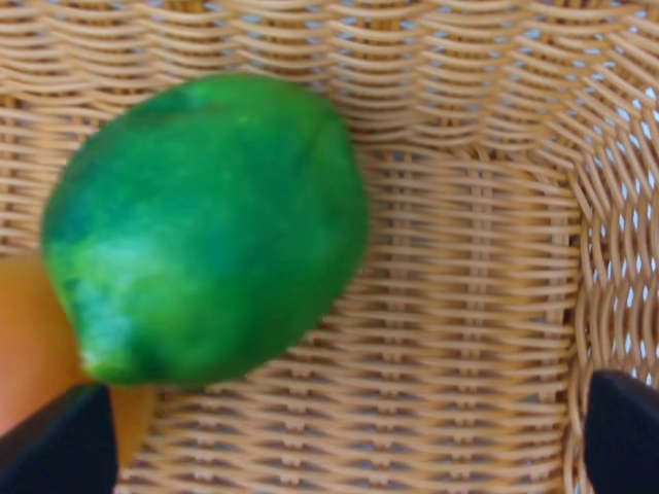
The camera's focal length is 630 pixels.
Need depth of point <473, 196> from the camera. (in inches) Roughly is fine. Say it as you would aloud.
eight inches
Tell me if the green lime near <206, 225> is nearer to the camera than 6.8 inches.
yes
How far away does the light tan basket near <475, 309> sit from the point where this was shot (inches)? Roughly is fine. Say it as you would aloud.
eight inches
